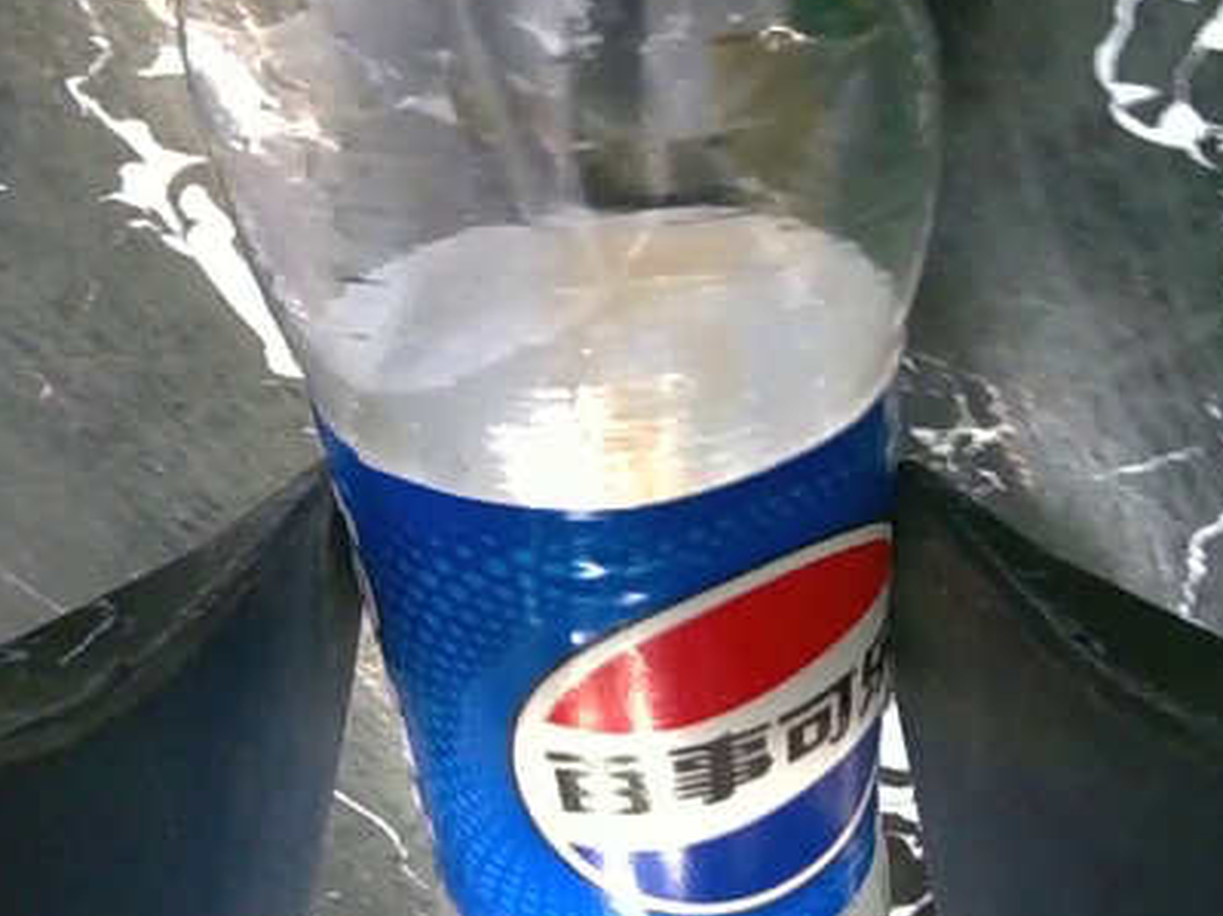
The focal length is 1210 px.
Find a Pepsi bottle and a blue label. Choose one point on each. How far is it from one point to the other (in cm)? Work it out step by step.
Pepsi bottle: at (556, 35), depth ~ 9.8 cm
Blue label: at (645, 690), depth ~ 11.6 cm
Difference in the image plane ~ 5.9 cm
Depth difference = 11.6 - 9.8 = 1.8 cm
Total distance = sqrt(difference in the image plane**2 + depth difference**2) = sqrt(5.9**2 + 1.8**2) = 6.2 cm
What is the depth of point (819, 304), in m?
0.108
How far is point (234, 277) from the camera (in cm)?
15.0
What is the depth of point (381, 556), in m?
0.121
